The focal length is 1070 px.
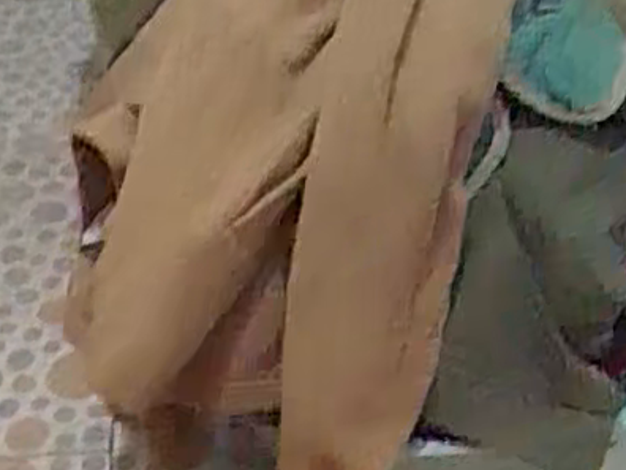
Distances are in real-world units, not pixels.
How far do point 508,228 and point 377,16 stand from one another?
11.1cm

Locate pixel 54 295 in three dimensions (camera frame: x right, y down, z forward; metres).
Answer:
(-0.168, 0.039, 0.699)

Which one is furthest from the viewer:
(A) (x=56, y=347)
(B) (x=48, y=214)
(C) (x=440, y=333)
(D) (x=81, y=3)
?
(D) (x=81, y=3)

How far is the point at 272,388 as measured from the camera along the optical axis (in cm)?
47.7

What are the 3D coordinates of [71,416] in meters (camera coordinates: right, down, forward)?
(-0.144, 0.108, 0.640)

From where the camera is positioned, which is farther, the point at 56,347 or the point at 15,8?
the point at 15,8

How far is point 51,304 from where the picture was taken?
69.1cm

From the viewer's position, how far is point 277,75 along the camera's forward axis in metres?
0.470

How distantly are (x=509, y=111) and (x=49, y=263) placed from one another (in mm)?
368

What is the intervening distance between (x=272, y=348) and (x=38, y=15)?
606 millimetres

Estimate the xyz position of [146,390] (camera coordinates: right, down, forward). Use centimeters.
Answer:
(-7.5, 7.0, 48.2)

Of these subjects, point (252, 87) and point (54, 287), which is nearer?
point (252, 87)

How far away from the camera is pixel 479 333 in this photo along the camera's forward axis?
48.6 centimetres

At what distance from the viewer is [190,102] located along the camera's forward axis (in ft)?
1.555

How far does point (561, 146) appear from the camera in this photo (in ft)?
1.584

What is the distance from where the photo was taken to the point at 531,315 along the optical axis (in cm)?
48.9

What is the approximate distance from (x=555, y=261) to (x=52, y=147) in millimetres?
467

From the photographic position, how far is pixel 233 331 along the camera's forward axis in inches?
18.38

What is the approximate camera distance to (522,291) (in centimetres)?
48.5

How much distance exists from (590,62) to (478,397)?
0.160m

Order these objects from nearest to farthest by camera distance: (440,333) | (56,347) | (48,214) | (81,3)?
(440,333)
(56,347)
(48,214)
(81,3)

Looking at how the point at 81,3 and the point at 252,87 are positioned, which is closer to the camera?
the point at 252,87

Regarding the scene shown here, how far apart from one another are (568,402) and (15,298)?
38.3 cm
